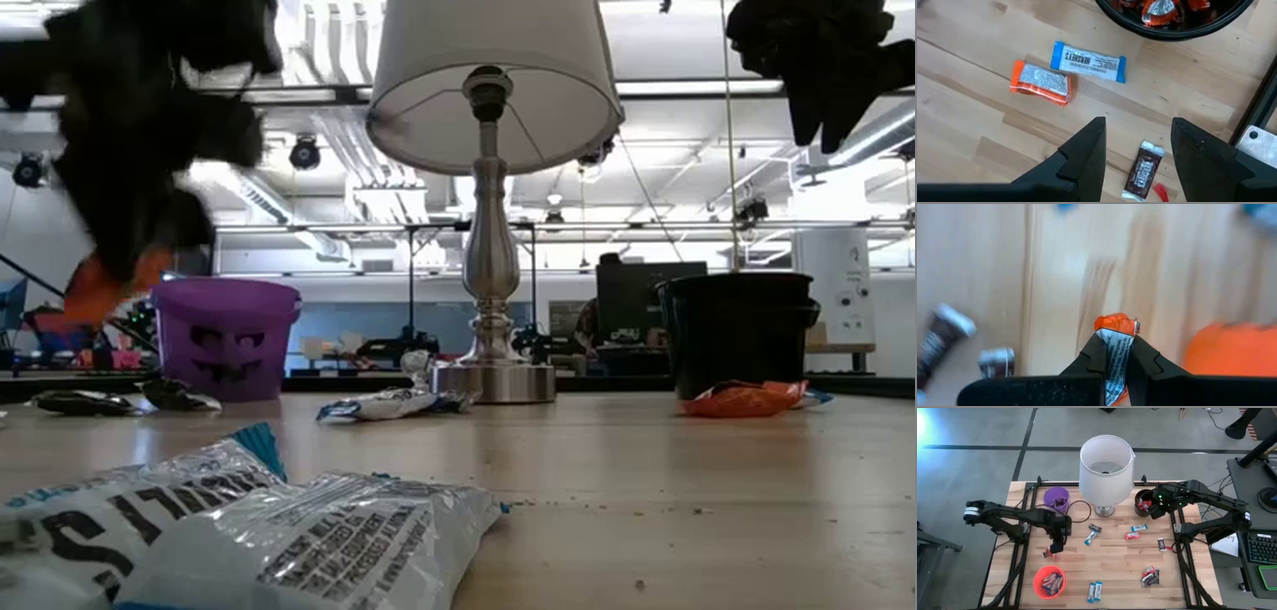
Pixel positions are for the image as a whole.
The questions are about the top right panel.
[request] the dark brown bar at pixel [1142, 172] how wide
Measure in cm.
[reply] I'd say 3.2 centimeters.
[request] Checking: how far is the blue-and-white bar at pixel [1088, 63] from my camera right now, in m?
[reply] 0.305 meters, roughly.
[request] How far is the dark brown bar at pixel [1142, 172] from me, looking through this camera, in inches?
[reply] About 12.9 inches from the camera.
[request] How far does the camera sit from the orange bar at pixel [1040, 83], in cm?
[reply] Close to 31.2 centimeters.
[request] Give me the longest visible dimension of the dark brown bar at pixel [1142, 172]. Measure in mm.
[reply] My estimate is 77 millimeters.
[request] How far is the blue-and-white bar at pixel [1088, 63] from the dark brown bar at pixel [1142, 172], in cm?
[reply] Around 15.6 centimeters.
